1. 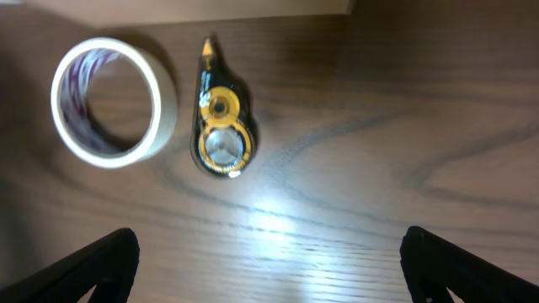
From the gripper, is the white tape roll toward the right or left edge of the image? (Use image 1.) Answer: left
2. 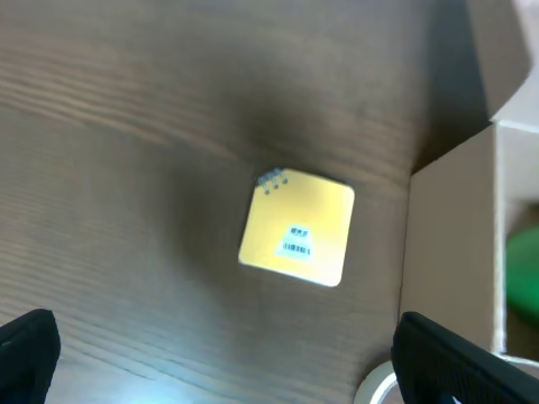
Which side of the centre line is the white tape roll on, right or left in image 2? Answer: right
